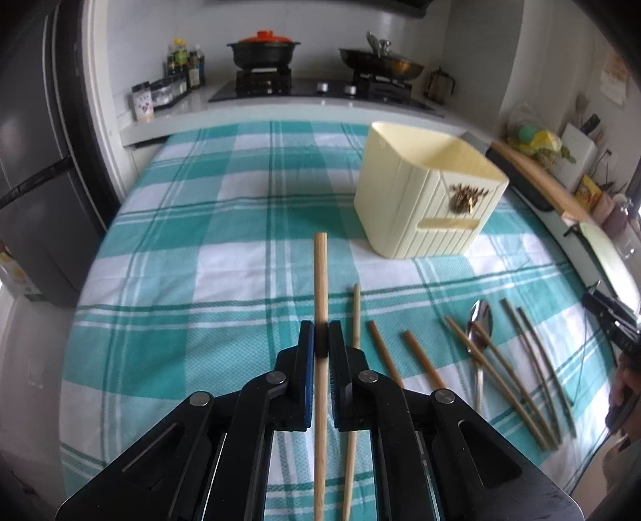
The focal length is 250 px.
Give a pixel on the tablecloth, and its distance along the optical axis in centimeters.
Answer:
[224,225], 30.2 centimeters

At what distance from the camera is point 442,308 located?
9.86 inches

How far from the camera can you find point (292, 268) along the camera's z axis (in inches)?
10.56

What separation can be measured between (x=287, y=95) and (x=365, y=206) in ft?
1.654

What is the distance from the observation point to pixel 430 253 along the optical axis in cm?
29.2

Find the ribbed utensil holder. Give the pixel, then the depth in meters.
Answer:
[425, 192], 0.214 meters

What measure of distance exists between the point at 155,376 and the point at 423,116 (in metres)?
0.841

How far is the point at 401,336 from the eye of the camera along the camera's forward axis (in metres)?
0.227

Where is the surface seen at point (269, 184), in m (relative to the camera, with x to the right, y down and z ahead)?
(-0.077, -0.125, 0.368)

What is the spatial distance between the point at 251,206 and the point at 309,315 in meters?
0.180

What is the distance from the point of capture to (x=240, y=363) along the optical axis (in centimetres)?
19.6

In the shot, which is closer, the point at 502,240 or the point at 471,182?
the point at 471,182

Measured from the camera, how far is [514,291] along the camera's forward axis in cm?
27.6

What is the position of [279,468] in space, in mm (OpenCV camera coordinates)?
(-30, 157, 142)

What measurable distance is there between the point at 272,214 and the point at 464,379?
0.995 feet

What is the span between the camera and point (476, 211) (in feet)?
0.803

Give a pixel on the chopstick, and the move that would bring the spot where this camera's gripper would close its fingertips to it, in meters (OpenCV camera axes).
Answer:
(321, 281), offset (0.002, -0.026, 0.005)

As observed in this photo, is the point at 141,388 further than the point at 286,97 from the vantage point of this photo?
No

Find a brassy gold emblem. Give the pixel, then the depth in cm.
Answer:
[467,196], 22.1 cm

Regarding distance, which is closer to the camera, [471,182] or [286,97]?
[471,182]

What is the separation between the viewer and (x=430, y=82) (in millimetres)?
884
